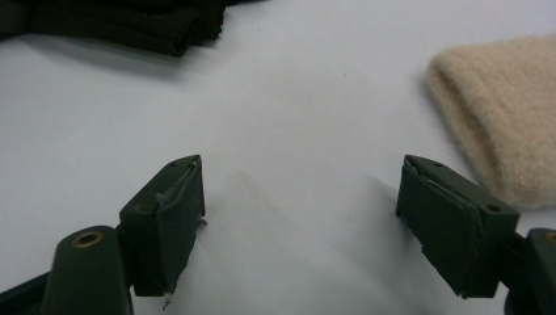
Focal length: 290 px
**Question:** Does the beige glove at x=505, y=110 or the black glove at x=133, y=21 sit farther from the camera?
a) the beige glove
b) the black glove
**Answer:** b)

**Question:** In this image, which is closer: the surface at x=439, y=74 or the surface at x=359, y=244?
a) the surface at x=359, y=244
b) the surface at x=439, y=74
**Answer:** a)

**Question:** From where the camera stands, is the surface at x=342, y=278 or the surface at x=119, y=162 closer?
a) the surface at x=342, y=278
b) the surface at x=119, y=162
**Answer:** a)

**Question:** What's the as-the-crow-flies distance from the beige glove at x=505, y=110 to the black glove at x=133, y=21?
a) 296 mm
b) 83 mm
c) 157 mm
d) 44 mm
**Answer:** c)

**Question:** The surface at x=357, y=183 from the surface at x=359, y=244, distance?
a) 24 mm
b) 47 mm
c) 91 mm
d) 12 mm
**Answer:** a)

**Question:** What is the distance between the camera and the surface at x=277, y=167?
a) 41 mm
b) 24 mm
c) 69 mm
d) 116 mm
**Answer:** d)

